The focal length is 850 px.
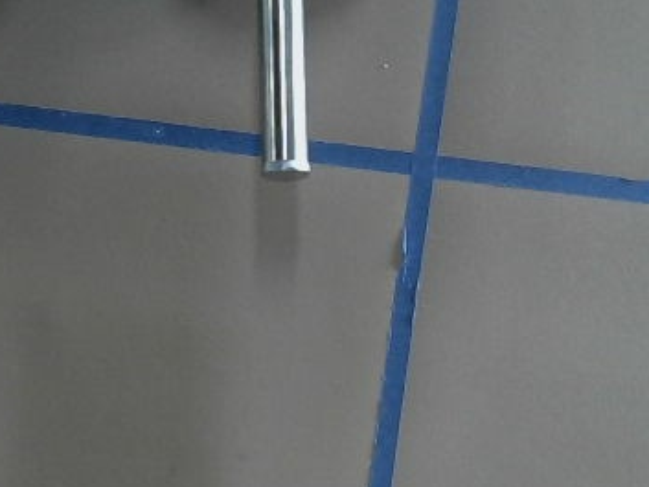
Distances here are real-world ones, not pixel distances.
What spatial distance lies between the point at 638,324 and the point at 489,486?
0.096 meters

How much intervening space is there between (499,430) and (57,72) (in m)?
0.252

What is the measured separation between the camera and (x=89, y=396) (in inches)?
14.59

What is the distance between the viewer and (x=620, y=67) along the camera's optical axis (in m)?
0.385

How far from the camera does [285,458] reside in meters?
0.372

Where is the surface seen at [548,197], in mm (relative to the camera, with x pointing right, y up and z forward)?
(98, 20, 381)

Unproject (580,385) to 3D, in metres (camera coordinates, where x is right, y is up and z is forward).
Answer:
(0.112, -0.062, 0.378)

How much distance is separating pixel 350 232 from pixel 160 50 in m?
0.117

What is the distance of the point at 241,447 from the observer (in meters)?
0.372

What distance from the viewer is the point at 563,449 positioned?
0.376 metres

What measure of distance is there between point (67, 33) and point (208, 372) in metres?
0.163

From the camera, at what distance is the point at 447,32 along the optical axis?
383 millimetres

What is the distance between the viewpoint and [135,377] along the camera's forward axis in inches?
14.63

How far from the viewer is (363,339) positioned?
37.6 centimetres

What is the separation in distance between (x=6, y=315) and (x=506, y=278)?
0.223 meters

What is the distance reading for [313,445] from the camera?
0.373 metres

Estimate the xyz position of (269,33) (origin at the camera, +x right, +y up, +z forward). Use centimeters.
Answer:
(-2.1, 8.0, 33.1)

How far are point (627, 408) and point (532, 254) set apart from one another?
0.079 m
